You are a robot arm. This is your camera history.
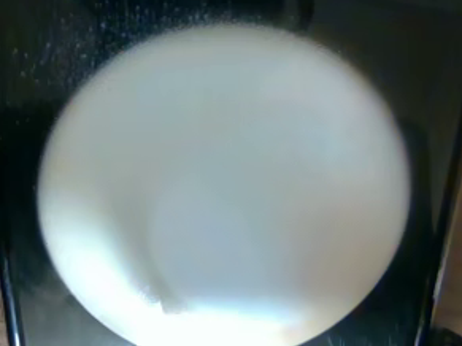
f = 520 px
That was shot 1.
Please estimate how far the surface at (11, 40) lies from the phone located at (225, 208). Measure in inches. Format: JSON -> {"result_in": 1.6}
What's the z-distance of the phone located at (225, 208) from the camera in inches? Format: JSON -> {"result_in": 3.2}
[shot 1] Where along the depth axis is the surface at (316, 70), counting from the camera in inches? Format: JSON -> {"result_in": 3.0}
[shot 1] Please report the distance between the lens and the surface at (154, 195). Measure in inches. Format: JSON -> {"result_in": 3.1}
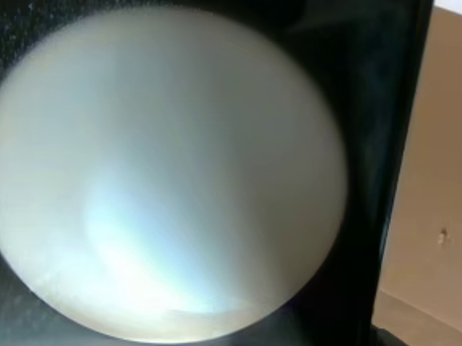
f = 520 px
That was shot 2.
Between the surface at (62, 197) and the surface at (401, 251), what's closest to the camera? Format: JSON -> {"result": "surface at (62, 197)"}
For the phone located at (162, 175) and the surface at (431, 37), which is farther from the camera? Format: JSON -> {"result": "surface at (431, 37)"}
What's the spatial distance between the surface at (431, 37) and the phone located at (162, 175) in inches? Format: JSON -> {"result_in": 31.1}
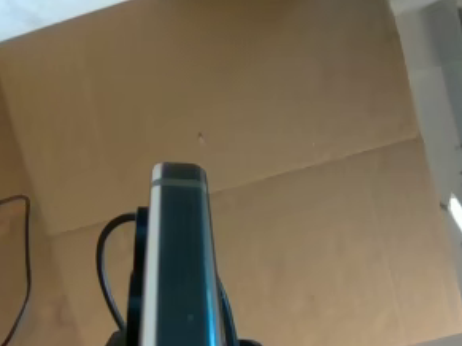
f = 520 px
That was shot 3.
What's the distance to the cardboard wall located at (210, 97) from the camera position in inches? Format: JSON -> {"result_in": 39.6}
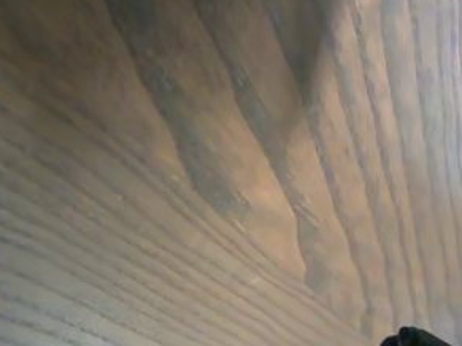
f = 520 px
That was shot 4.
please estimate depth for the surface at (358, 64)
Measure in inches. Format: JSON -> {"result_in": 5.7}
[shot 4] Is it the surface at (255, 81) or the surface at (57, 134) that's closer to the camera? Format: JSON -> {"result": "surface at (57, 134)"}
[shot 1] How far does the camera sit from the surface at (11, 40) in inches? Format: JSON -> {"result_in": 2.8}
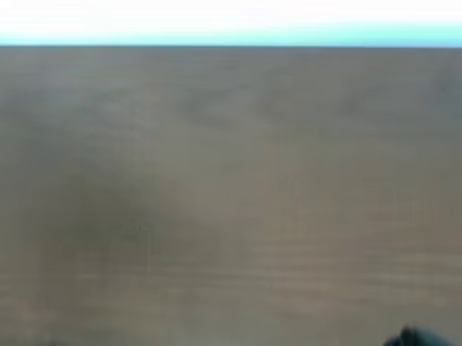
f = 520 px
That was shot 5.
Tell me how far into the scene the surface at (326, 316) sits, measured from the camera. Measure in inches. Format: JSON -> {"result_in": 19.1}
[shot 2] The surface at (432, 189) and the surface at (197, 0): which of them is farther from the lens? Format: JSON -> {"result": "surface at (432, 189)"}
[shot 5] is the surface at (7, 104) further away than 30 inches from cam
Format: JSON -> {"result": false}
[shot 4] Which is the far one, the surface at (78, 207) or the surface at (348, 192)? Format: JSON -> {"result": "surface at (348, 192)"}
